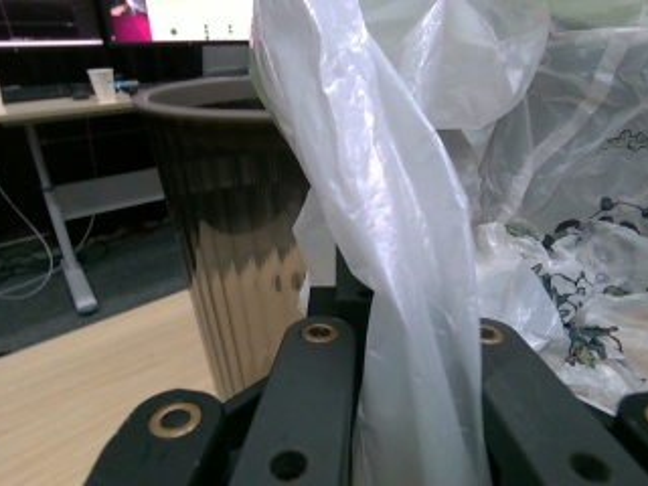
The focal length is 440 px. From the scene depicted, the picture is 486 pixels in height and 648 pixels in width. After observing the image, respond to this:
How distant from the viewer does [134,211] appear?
234.2 centimetres

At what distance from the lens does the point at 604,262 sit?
220 mm

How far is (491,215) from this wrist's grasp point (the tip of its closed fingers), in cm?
14.9

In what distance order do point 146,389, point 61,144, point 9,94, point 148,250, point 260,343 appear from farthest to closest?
point 148,250 > point 61,144 > point 9,94 > point 146,389 > point 260,343

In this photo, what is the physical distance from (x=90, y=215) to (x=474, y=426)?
2.254 meters

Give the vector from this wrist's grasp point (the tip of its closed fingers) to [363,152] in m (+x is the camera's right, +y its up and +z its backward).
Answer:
(-0.007, 0.019, 0.030)

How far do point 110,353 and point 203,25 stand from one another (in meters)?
1.774

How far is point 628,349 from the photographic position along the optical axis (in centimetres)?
19.9

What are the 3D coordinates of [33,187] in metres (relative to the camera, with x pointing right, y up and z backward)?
(-1.197, 0.230, -1.846)

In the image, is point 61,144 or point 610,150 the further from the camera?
point 61,144

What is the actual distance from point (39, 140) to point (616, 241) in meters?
2.009

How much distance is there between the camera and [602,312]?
21.0 cm

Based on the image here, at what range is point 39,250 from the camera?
6.834ft

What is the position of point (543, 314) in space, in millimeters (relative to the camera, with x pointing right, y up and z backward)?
(106, -35, -208)

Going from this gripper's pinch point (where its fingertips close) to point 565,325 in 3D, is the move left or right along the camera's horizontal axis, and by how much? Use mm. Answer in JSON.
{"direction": "right", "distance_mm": 105}

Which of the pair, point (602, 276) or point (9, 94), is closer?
point (602, 276)

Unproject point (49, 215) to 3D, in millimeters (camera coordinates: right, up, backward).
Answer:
(-1092, 109, -1783)

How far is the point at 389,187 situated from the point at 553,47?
0.195 meters

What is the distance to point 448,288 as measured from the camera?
0.073 meters

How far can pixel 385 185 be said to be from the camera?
0.079 metres

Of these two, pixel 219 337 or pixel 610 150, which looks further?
pixel 219 337

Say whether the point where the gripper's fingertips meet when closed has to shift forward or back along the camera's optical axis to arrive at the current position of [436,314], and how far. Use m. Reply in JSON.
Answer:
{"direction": "back", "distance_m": 0.040}

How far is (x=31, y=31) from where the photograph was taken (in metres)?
1.595

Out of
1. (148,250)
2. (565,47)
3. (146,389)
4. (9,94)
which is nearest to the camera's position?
(565,47)

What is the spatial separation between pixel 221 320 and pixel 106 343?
265 millimetres

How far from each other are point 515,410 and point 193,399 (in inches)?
1.77

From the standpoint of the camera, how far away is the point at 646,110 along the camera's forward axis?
0.213 meters
